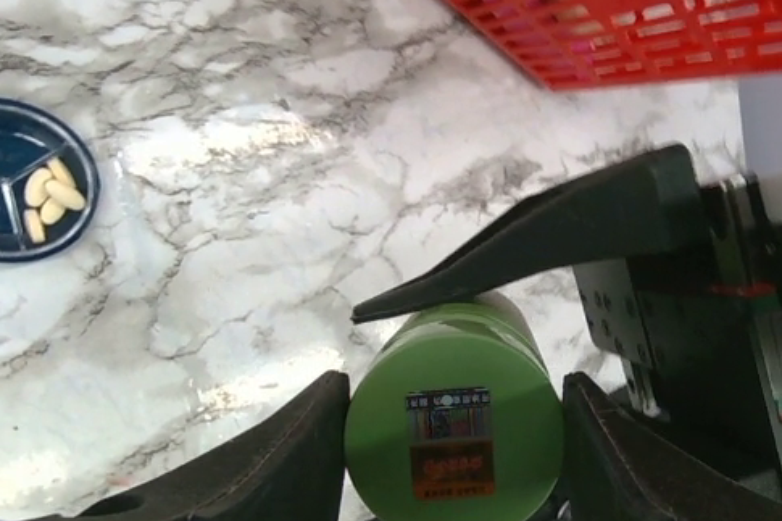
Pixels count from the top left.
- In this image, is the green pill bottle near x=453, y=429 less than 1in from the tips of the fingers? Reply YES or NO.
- YES.
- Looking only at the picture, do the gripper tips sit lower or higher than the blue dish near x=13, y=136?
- Lower.
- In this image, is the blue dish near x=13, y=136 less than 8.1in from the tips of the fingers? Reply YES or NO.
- NO.
